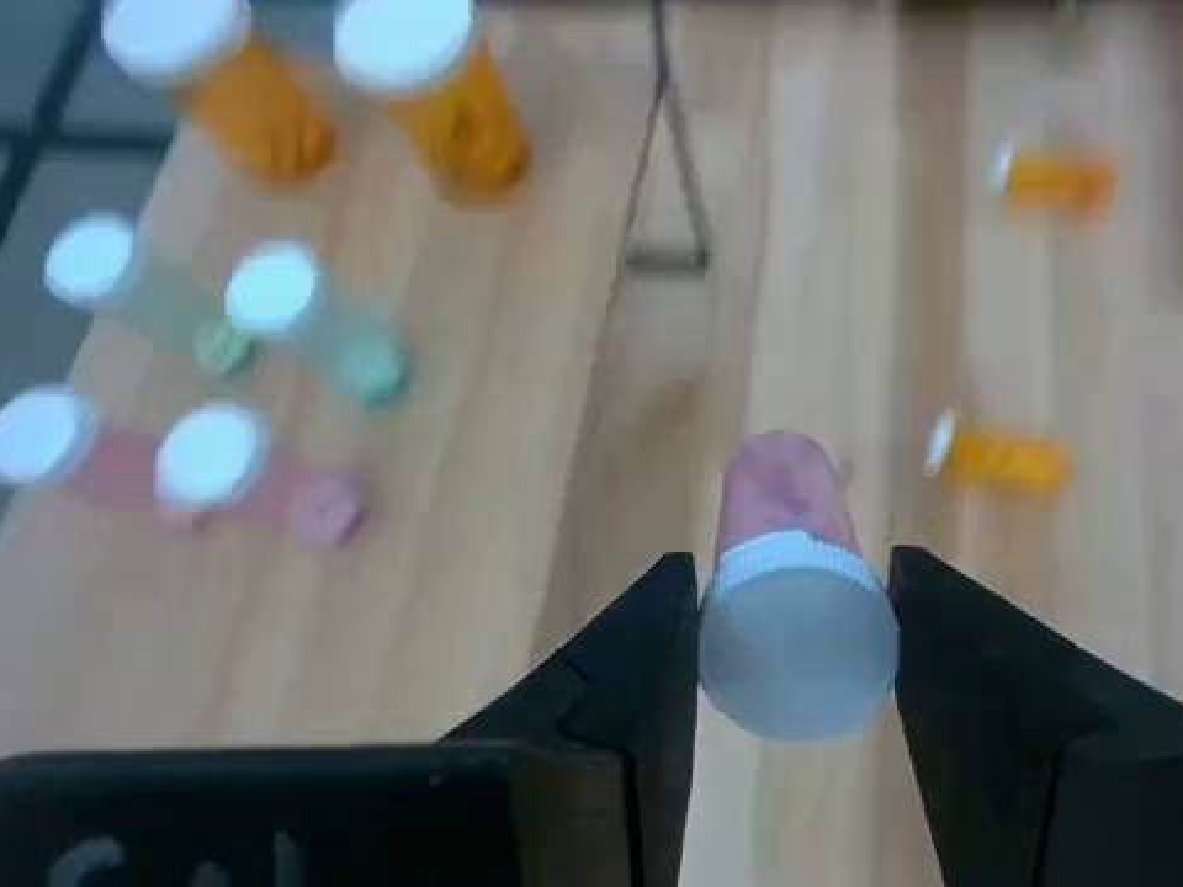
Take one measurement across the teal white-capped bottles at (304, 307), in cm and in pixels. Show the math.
Real size ≈ 6.2 cm
Edge pixels: (237, 265), (404, 370)
Size in pixels = √((404 - 237)² + (370 - 265)²) = 197 px
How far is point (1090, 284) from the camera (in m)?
0.42
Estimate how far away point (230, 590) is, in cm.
25.5
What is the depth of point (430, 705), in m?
0.24
